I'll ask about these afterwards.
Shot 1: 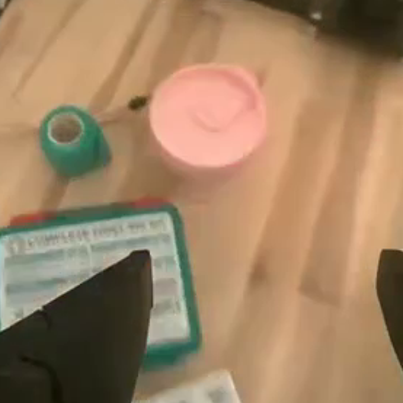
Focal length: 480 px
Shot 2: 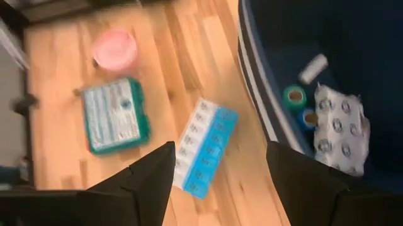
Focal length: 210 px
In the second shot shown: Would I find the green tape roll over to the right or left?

right

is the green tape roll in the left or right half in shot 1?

left

